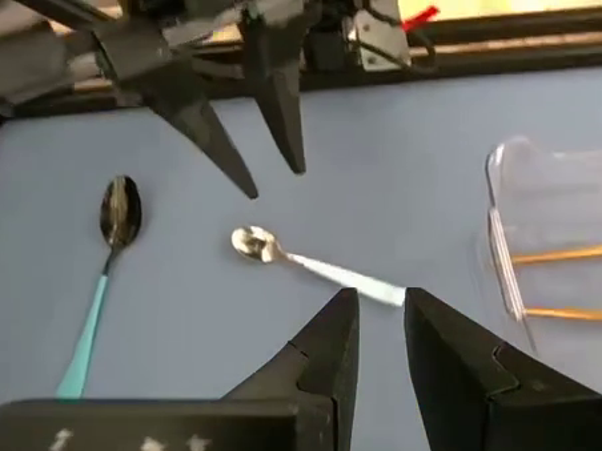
> Is nudging the light-blue handle @ column 72, row 386 to the right in the camera frame the way to close the gap between it and the gripper?
yes
> If a robot told to pick up whichever of the silver spoon @ column 255, row 241 or the light-blue handle @ column 72, row 386 is on the right grabbed the wrong one, which did it grab?
the light-blue handle
> Reading the image line by line, starting at the top like a page of text, which of the silver spoon @ column 255, row 241 or the light-blue handle @ column 72, row 386 comes later?
the light-blue handle
